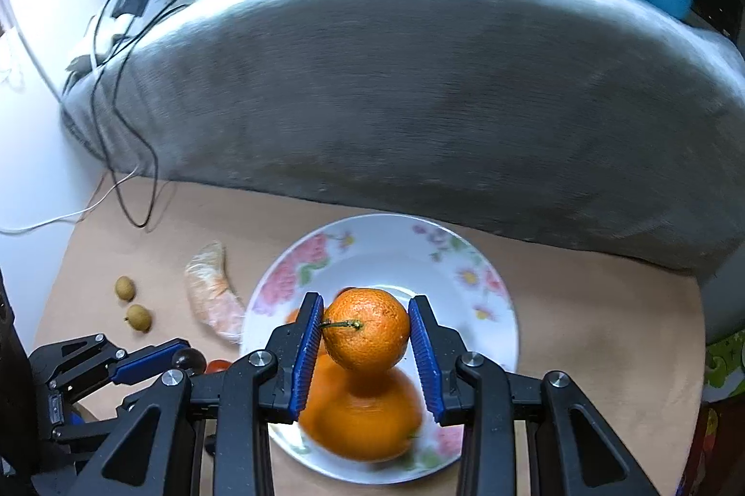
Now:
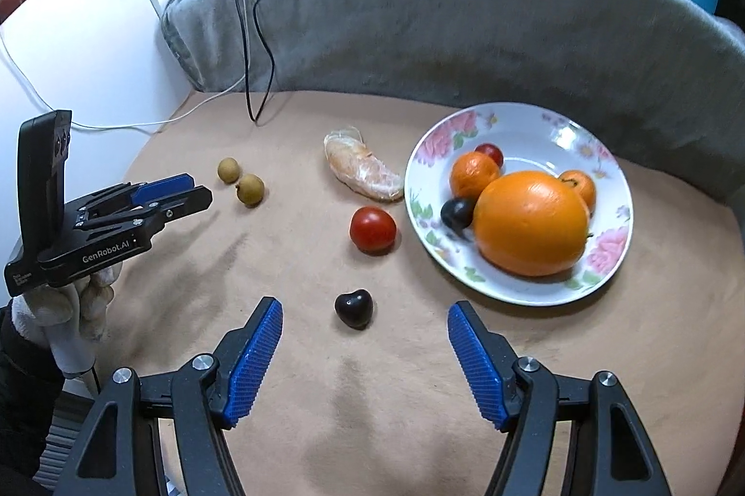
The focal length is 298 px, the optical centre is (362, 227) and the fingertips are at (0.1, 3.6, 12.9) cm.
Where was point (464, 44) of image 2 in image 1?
[309, 143]
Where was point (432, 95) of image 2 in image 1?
[299, 190]
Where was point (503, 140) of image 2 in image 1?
[363, 267]
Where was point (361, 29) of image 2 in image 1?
[205, 132]
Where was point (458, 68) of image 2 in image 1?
[313, 168]
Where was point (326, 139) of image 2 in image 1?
[187, 270]
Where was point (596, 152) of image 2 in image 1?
[482, 281]
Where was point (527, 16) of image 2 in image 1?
[375, 101]
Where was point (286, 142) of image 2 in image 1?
[167, 256]
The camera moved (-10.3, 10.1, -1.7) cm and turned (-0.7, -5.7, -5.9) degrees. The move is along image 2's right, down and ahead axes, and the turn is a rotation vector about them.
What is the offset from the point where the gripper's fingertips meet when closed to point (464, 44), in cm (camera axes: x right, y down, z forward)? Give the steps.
Match in image 1: (309, 143)
Lens distortion: too large to triangulate
Estimated depth: about 21.9 cm
Right of the camera: about 9.2 cm
Down from the camera: about -16.5 cm
Offset = (right, down, depth) - fingertips = (9.2, -16.5, 21.9) - (0.1, 3.6, 12.9) = (9.1, -20.1, 9.0) cm
Would closing now pinch that exact spot? no
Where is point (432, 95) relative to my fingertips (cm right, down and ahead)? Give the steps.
Match in image 1: (299, 190)
Lens distortion: too large to triangulate
Estimated depth: about 28.9 cm
Right of the camera: about 7.5 cm
Down from the camera: about -14.2 cm
Offset = (right, down, depth) - fingertips = (7.5, -14.2, 28.9) - (0.1, 3.6, 12.9) = (7.4, -17.8, 16.0) cm
Would closing now pinch that exact spot? no
